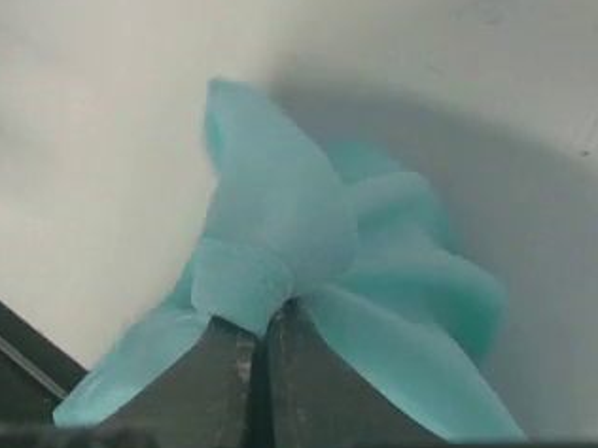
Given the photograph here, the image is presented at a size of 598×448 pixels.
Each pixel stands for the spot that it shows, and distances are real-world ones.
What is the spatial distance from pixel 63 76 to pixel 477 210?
0.970ft

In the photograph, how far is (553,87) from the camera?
1.154 ft

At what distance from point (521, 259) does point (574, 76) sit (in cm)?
9.0

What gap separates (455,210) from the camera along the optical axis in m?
0.375

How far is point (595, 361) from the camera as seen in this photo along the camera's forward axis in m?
0.347

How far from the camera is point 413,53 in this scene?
0.382m

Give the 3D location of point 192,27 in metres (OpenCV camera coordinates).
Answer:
(-0.065, -0.120, 0.446)

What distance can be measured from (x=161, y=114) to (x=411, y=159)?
166mm

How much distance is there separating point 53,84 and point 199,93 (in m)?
0.124

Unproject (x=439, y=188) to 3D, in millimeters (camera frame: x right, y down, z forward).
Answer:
(71, -18, 378)

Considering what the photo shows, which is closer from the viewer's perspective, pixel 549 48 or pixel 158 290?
pixel 549 48

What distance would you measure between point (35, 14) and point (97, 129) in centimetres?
10.2

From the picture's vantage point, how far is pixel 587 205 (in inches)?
13.64

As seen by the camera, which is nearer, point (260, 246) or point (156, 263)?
point (260, 246)

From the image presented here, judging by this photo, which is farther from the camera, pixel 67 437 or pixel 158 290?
pixel 158 290

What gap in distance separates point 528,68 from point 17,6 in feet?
1.176

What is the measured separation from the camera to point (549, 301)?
0.356 metres

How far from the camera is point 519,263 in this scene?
36.1 centimetres

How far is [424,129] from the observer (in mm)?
381

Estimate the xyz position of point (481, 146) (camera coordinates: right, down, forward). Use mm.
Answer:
(90, -38, 368)

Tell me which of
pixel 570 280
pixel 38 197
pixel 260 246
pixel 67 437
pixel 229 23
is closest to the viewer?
pixel 67 437

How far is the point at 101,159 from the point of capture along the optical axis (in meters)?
0.483

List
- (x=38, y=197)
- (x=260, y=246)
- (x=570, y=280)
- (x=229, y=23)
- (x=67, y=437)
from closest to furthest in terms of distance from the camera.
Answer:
(x=67, y=437), (x=260, y=246), (x=570, y=280), (x=229, y=23), (x=38, y=197)
